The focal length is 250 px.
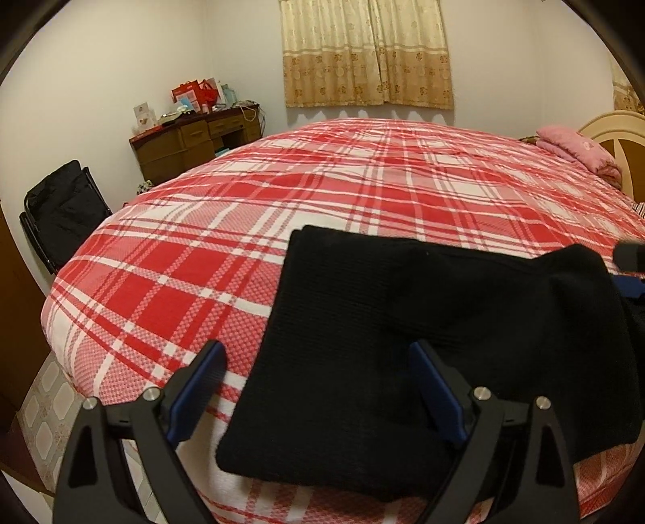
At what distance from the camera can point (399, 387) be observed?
3.56 inches

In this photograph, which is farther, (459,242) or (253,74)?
(253,74)

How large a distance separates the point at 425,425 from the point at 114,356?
157mm

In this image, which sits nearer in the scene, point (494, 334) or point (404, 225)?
point (494, 334)

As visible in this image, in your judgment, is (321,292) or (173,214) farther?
(173,214)

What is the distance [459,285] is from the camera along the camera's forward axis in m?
0.115

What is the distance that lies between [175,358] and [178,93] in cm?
242.5

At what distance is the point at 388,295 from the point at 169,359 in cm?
11.3

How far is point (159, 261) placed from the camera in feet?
0.511

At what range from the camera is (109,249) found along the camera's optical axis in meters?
0.175

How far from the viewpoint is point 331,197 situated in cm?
23.1

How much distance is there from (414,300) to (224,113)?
2145 mm

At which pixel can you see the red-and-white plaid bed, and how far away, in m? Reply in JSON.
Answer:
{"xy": [250, 226], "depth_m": 0.187}

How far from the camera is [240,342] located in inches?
4.42

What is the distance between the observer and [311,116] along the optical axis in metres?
1.960

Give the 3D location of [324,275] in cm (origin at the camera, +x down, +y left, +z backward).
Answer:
(0.0, -0.5, -12.1)

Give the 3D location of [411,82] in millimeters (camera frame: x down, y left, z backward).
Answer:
(-1595, -805, -1462)

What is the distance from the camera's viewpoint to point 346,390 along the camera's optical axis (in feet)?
0.291
